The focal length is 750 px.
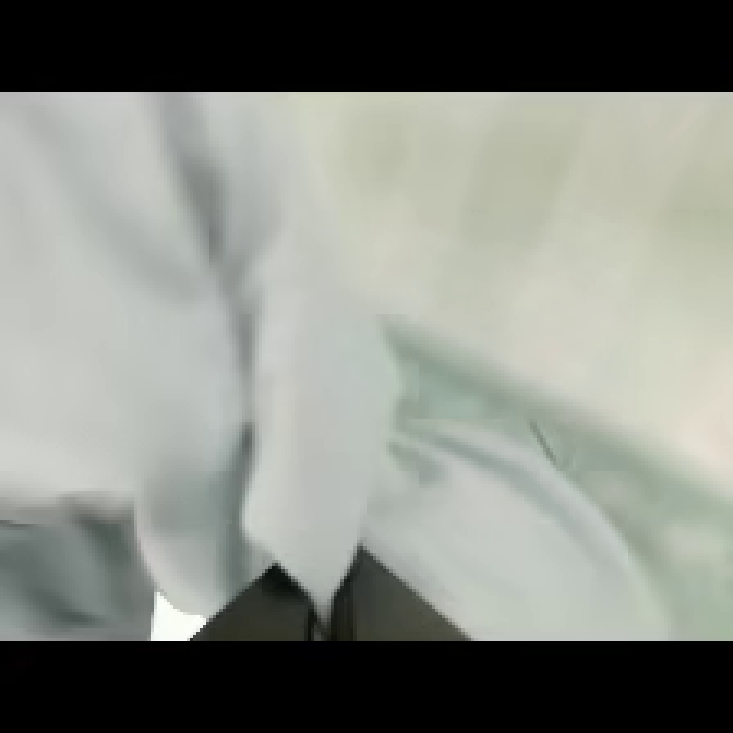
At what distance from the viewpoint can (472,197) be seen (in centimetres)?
29.8

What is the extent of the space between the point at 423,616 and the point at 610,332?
0.159 meters

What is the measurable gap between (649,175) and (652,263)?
0.097 ft

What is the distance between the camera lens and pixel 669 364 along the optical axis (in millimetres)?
249

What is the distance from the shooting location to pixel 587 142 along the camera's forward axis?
10.48 inches

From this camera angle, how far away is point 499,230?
0.291m

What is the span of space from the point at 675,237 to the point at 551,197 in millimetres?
48

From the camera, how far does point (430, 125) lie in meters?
0.312

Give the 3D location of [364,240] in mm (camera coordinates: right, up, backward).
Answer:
(21, 75, -334)

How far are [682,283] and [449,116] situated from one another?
0.387 feet

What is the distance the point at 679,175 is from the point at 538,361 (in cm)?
7.6

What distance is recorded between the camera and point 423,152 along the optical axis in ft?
1.032

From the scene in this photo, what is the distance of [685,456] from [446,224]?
129mm

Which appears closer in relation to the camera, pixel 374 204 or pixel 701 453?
pixel 701 453

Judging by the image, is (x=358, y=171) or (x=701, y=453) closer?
(x=701, y=453)

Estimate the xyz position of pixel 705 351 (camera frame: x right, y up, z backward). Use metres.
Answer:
(0.124, 0.018, -0.242)

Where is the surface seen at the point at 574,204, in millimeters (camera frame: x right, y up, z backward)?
(92, 73, -270)

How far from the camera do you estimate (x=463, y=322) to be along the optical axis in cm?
30.0

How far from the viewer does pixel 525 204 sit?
0.283 m

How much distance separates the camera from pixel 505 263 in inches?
11.41
